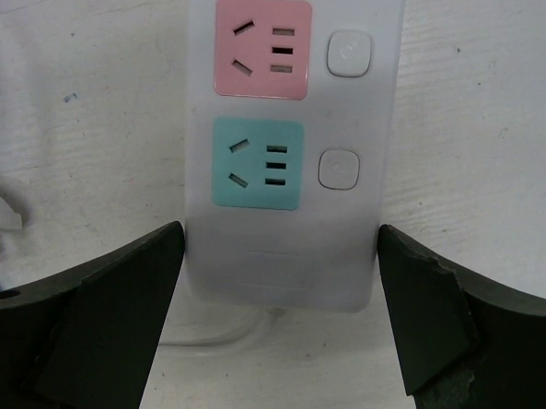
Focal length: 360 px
**Question:** how much do we shift the wrist sideways to center the fingers on the power strip seen at (x=293, y=45)
Use inches. Reply in plain English.
**Answer:** Taken left-right from the claw, the power strip seen at (x=293, y=45) is located 0.2 inches right.

